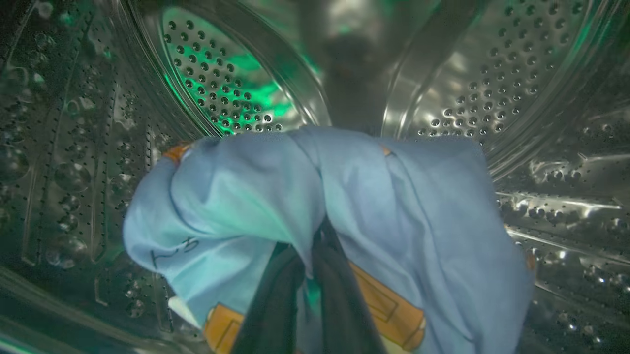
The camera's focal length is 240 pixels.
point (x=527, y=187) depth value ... 23.9 cm
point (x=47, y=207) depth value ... 16.7 cm
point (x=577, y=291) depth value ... 17.6 cm
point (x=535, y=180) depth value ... 23.4 cm
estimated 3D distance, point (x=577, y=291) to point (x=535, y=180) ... 10.5 cm
